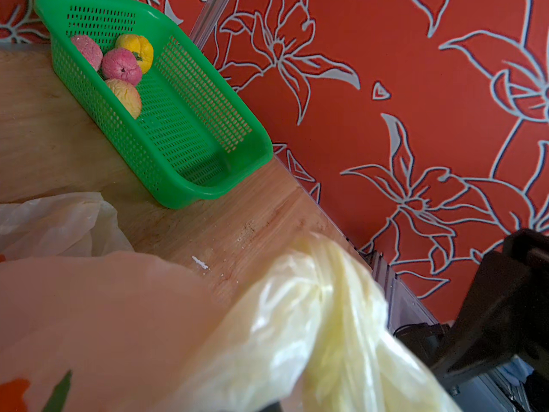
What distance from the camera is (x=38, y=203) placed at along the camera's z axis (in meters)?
0.30

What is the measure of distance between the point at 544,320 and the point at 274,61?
68.4cm

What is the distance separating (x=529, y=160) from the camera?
61.5 cm

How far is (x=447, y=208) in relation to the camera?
70.6 cm

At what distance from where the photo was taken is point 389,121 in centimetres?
67.6

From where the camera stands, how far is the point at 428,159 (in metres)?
0.68

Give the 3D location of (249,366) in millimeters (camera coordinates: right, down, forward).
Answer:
(-7, 37, 74)

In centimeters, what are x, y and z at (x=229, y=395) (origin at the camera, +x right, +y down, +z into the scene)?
(-1.1, 4.1, 6.9)

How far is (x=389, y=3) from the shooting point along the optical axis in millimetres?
586

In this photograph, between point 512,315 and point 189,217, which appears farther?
point 189,217

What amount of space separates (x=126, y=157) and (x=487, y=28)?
0.66 m

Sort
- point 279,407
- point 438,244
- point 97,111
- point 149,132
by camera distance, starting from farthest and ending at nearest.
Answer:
point 438,244, point 149,132, point 97,111, point 279,407

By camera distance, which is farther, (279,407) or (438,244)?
(438,244)

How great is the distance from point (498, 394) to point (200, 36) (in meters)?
1.15

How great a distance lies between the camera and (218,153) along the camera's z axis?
0.57m

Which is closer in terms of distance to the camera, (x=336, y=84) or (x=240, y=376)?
(x=240, y=376)

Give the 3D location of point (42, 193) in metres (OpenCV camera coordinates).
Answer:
(-0.278, -0.014, 0.312)

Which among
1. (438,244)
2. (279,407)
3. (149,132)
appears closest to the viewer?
(279,407)

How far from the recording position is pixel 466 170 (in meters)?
0.66

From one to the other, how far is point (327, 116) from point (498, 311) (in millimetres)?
603

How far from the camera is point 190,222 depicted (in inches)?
17.36

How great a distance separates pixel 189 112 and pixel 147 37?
0.16 metres

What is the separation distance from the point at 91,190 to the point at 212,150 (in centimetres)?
25.6
